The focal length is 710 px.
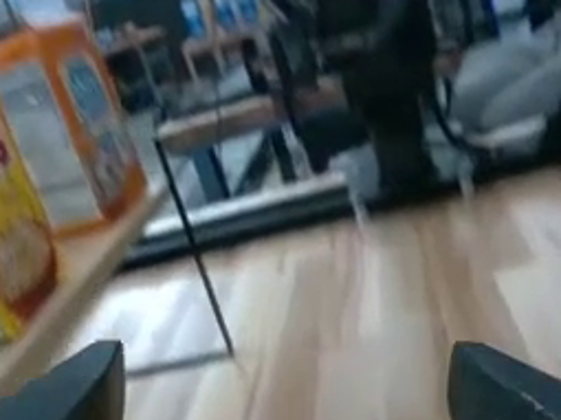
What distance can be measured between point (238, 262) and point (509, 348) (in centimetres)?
34.7

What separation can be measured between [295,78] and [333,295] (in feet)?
0.59

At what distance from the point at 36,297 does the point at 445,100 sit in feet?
1.74

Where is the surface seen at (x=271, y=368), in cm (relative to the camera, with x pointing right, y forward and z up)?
(-0.7, 51.1, -11.5)

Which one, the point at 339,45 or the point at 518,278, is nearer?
the point at 518,278

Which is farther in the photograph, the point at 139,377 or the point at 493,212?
the point at 493,212

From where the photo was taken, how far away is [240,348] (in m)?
0.56

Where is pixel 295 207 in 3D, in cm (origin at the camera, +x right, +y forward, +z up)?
(1.6, 81.0, 0.2)

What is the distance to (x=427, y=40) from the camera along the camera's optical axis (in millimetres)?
568

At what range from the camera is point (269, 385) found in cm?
48.8

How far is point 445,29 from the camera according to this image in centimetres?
57.6

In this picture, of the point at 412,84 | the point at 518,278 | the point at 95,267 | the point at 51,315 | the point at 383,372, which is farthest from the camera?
the point at 412,84

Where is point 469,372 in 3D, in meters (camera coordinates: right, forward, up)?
(0.026, 0.100, -0.023)

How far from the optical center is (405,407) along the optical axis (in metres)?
0.42

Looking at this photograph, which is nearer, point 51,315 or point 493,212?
point 51,315

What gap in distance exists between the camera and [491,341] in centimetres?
46.0

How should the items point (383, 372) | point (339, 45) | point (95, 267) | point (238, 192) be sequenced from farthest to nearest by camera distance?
point (238, 192)
point (339, 45)
point (383, 372)
point (95, 267)

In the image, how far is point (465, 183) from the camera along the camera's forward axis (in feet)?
2.37

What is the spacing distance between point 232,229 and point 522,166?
1.013 feet

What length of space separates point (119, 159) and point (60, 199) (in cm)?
5.1

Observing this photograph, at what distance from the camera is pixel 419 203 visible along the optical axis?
0.75 m

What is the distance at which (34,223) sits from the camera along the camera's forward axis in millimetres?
333

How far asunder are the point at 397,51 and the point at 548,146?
0.828ft
